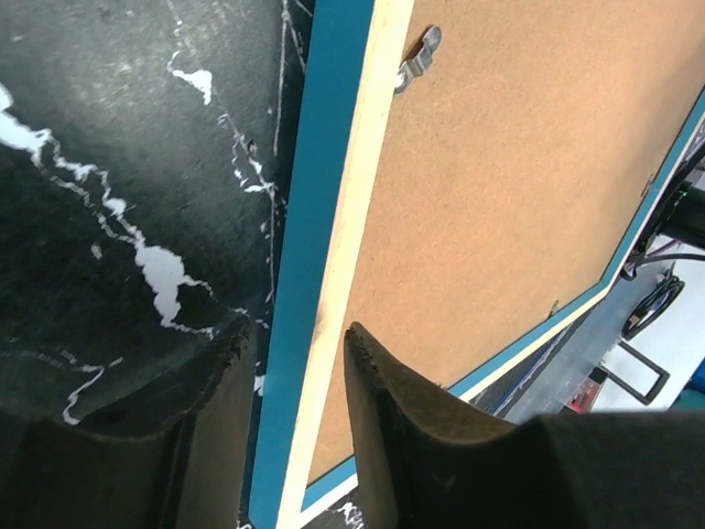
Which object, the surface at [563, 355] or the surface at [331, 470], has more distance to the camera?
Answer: the surface at [563, 355]
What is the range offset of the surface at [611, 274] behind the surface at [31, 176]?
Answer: 42.1 centimetres
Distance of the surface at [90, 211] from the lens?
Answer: 10.3 centimetres
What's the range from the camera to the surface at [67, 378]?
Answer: 11.8 centimetres
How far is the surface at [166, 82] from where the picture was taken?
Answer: 10.3 centimetres
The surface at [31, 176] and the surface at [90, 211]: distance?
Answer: 1.5 centimetres
